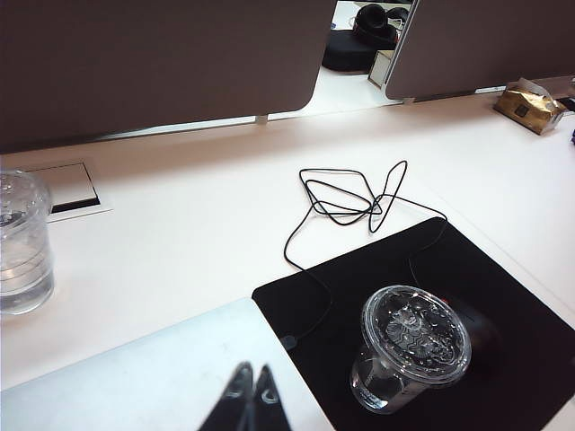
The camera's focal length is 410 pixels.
What's the z-distance of the spot at pixel (160, 198) from the camera, in millimetres?

Around 574 millimeters

Which is nearest the camera out of the spot at pixel (260, 108) and the spot at pixel (32, 36)?

The spot at pixel (32, 36)

Which object has the greater depth, the spot at pixel (233, 139) or the spot at pixel (111, 200)?

The spot at pixel (233, 139)

What depth would a depth sensor at the camera report for the spot at pixel (473, 259), in millimetres?

Around 608 millimeters

How far away from the viewer does the spot at pixel (125, 79) sit, in millimetres?

Around 576 millimeters

